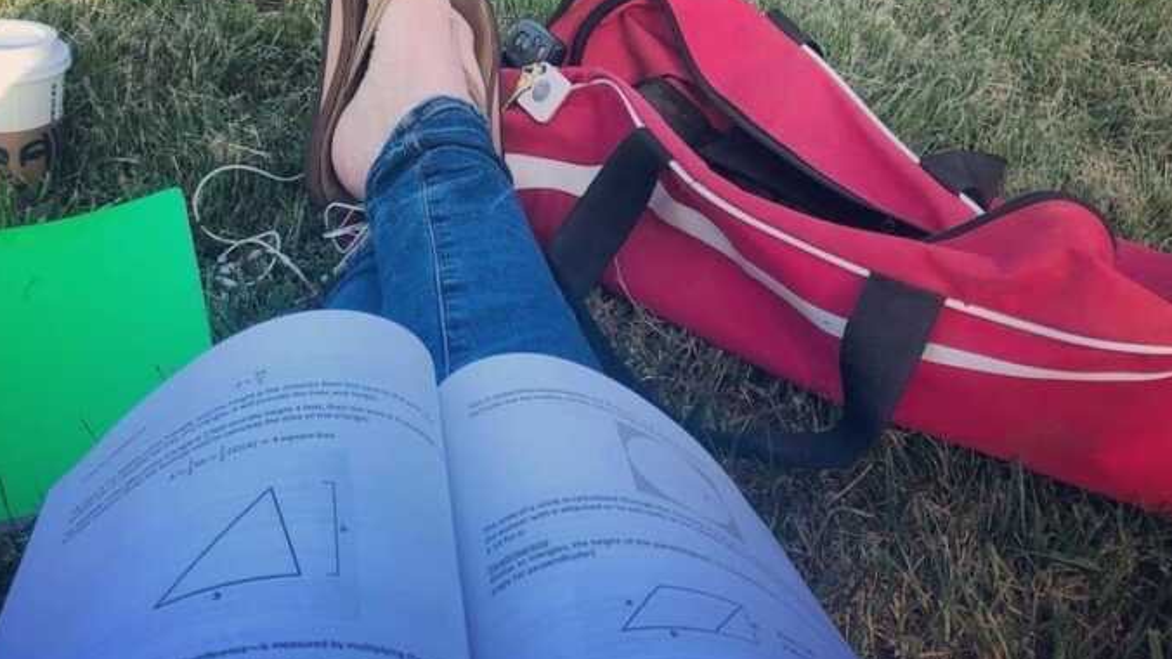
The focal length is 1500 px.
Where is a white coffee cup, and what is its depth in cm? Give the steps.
Pixel: (2, 99)
Edges: (0, 21), (2, 181)
Span in the image = sqrt((2 - 0)^2 + (181 - 21)^2) = 160 px
Physical span: about 10.1 cm
Distance from the camera = focal length * physical span / span in the image = 1500 * 10.1 / 160 = 94.7 cm
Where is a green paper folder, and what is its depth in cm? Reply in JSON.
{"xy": [19, 356], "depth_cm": 86.0}
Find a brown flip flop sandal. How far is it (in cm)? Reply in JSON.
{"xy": [368, 6], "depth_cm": 107.4}
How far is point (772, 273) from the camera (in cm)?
88.8
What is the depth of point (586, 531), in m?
0.592
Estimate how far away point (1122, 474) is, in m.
0.812
